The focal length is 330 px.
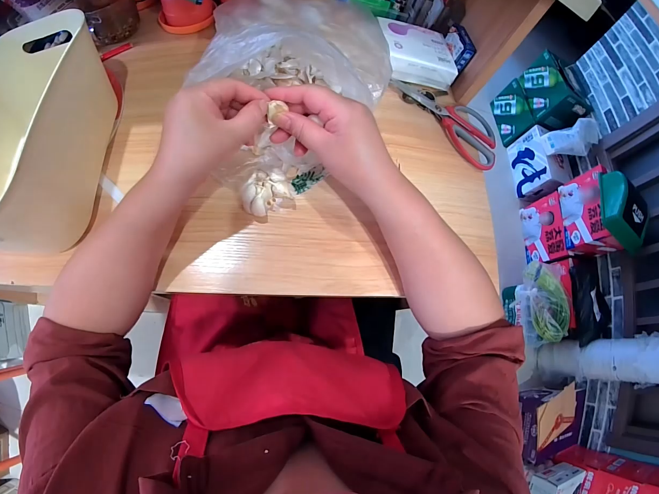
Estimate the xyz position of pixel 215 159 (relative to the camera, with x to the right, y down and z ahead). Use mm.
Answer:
(-87, -70, 243)

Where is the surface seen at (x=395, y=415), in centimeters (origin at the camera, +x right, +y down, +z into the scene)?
(6.4, 14.6, 26.4)

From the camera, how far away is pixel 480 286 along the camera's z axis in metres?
0.31

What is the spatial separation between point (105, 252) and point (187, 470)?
19.0 centimetres

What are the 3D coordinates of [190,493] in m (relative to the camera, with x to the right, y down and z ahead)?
(-0.070, 0.137, 0.133)

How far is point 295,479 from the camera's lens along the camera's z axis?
0.19m

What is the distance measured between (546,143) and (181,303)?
143.2 cm

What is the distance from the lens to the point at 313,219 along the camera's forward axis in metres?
0.35

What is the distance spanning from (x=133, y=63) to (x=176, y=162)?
0.28 m

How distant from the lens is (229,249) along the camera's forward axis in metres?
0.33

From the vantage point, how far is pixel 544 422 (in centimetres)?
92.9

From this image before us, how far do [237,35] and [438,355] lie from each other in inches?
14.00

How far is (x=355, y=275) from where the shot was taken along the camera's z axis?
1.147ft

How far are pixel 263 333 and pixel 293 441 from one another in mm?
380

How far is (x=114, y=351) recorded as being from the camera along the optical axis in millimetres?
246

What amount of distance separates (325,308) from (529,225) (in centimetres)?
117.1

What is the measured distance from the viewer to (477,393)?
0.879 feet

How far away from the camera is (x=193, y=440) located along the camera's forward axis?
193 mm
